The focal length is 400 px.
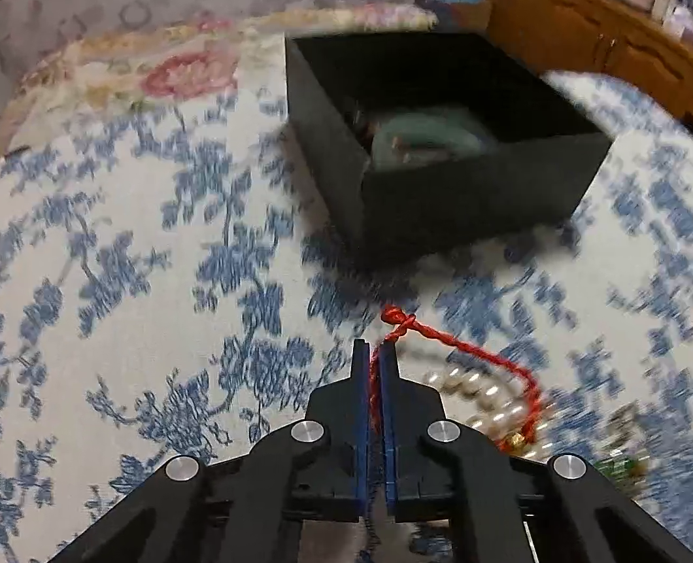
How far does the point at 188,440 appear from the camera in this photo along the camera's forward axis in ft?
0.411

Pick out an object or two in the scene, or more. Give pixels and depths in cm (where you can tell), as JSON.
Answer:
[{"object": "blue-flowered cloth", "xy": [68, 264], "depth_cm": 16.5}, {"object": "red cord bracelet", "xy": [463, 349]}, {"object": "black box", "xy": [480, 192], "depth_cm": 14.9}]

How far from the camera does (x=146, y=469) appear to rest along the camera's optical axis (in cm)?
11.7

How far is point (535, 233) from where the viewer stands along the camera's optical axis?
0.188 m

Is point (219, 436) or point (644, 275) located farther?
point (644, 275)

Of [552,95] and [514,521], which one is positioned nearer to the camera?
[514,521]

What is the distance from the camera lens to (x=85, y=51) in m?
0.858

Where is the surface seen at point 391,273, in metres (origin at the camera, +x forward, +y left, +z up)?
(0.170, -0.019, 0.003)

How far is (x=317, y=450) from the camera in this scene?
7.7cm

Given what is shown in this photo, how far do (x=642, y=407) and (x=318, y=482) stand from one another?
0.480 feet

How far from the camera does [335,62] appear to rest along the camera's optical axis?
0.208 metres

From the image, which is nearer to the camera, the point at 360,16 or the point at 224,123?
the point at 224,123

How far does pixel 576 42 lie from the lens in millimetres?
1141

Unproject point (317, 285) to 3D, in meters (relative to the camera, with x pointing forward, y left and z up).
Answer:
(0.165, 0.012, -0.002)

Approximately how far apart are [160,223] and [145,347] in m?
0.067

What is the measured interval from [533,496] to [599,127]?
169 mm

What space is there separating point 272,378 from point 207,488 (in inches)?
2.77

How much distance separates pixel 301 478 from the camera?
72 millimetres
